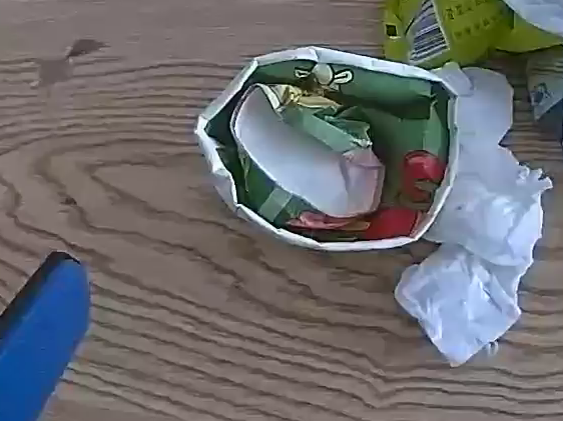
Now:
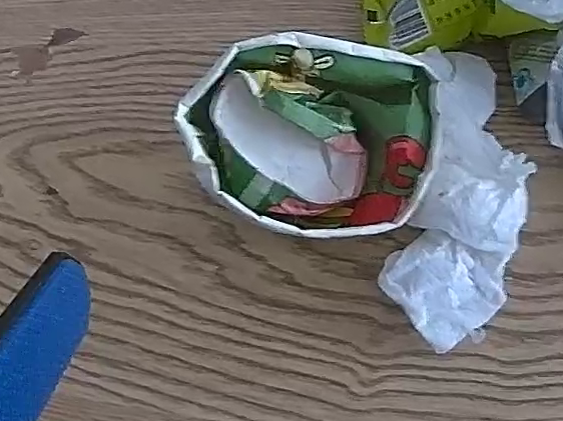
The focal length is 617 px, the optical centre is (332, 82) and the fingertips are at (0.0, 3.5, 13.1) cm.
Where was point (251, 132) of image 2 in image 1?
[271, 146]
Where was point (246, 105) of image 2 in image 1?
[266, 119]
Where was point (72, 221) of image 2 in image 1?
[91, 231]
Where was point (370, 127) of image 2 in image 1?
[388, 142]
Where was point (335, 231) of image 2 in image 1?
[352, 244]
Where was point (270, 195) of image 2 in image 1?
[289, 208]
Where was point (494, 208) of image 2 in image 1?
[510, 223]
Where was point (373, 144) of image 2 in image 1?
[390, 159]
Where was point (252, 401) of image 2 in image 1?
[270, 413]
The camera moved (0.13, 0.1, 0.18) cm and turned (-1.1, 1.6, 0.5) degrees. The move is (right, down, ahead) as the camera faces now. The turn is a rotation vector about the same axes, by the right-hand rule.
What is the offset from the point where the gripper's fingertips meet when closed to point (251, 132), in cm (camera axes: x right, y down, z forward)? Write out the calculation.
Match in image 1: (271, 146)
Lens distortion: small
With the camera's turn undone = (271, 146) rotated by (1.1, -1.6, -0.5) degrees = (254, 135)
Parallax in x = 254 − 251 = 3 px, too small to triangulate
Depth by eye ≈ 20.9 cm
Right of the camera = (x − centre x) × depth ÷ focal length = (251 − 332) × 20.9 ÷ 617 = -2.7 cm
Down from the camera = (y − centre y) × depth ÷ focal length = (132 − 82) × 20.9 ÷ 617 = 1.7 cm
From the fingertips = (right, down, depth) − fingertips = (-2.7, 1.7, 20.9) − (0.0, 3.5, 13.1) = (-2.7, -1.8, 7.8) cm
Between the fingers? no
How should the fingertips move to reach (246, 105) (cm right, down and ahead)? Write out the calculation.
Match in image 1: (266, 119)
Lens distortion: small
With the camera's turn undone = (266, 119) rotated by (1.1, -1.6, -0.5) degrees = (249, 108)
Parallax in x = 249 − 246 = 3 px, too small to triangulate
Depth by eye ≈ 21.0 cm
Right of the camera = (x − centre x) × depth ÷ focal length = (246 − 332) × 21.0 ÷ 617 = -2.9 cm
Down from the camera = (y − centre y) × depth ÷ focal length = (105 − 82) × 21.0 ÷ 617 = 0.8 cm
From the fingertips = (right, down, depth) − fingertips = (-2.9, 0.8, 21.0) − (0.0, 3.5, 13.1) = (-2.9, -2.7, 7.9) cm
Between the fingers? no
